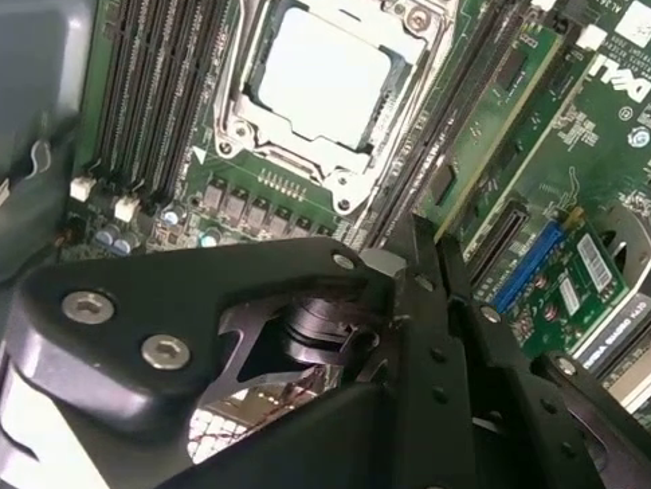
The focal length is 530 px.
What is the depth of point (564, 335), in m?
0.187
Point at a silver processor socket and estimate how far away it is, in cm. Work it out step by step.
Position in the image: (324, 71)
Edge pixels: (229, 56), (421, 101)
Span in the image = √((421 − 229)² + (101 − 56)²) = 197 px
True span ≈ 7.7 cm
Depth = focal length × true span / span in the image = 530 × 7.7 / 197 = 20.7 cm
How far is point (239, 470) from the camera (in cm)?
6.6
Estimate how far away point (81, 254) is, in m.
0.266
